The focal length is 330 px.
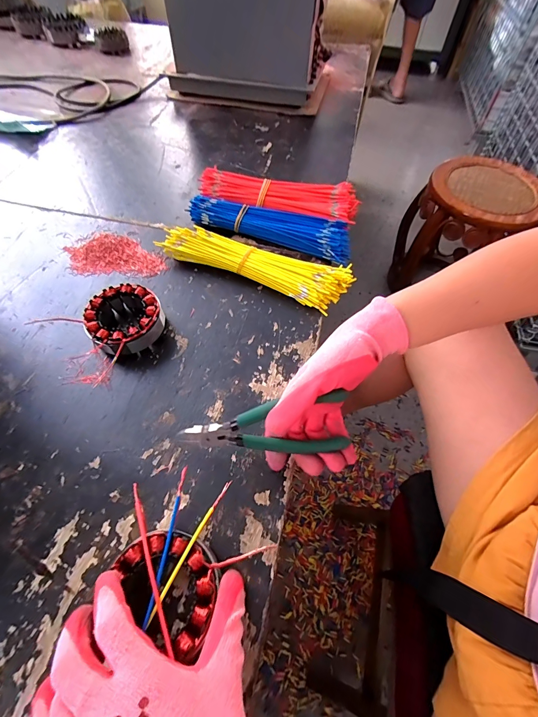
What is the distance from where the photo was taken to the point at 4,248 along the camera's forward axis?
1.605 ft

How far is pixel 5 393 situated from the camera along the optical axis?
37.0 cm

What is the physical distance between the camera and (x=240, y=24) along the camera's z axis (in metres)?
0.640

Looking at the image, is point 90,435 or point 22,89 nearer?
point 90,435

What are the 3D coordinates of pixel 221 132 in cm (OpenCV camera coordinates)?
(-9.9, -46.7, 67.7)

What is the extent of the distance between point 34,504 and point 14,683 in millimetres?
127

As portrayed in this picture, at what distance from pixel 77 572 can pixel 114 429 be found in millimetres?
127

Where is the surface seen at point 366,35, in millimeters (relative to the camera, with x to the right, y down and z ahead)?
(287, -952, 967)

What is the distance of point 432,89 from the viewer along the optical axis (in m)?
2.111

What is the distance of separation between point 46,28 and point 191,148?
2.402ft

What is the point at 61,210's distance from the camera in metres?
0.530

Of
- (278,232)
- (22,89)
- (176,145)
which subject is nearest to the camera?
(278,232)

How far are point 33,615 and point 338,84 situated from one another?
109.7 centimetres

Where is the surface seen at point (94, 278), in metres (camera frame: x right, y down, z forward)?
(-0.245, -0.112, 0.460)

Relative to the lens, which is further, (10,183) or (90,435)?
(10,183)

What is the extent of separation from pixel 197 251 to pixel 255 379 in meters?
0.208

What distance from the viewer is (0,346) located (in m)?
0.404

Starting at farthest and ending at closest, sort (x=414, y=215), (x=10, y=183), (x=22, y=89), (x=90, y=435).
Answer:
(x=414, y=215), (x=22, y=89), (x=10, y=183), (x=90, y=435)

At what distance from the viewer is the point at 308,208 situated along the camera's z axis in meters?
0.508

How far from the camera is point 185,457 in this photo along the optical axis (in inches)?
13.03

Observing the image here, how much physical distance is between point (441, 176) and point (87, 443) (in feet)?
3.559

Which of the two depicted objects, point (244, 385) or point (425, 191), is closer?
point (244, 385)

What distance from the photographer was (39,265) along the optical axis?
47.1 cm
